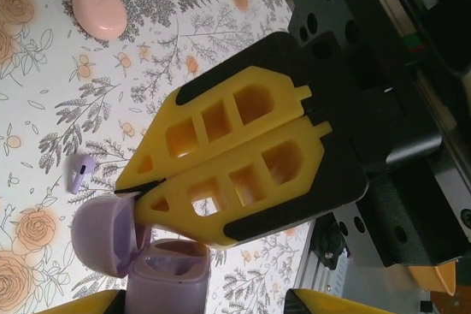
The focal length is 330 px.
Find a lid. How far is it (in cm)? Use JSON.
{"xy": [108, 239], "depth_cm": 8.5}
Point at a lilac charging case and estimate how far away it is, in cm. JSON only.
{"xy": [161, 311], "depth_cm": 7.8}
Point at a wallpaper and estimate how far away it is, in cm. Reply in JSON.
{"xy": [26, 92], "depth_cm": 25.1}
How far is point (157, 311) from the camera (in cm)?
7.8
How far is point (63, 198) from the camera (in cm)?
25.8
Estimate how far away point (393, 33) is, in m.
0.086
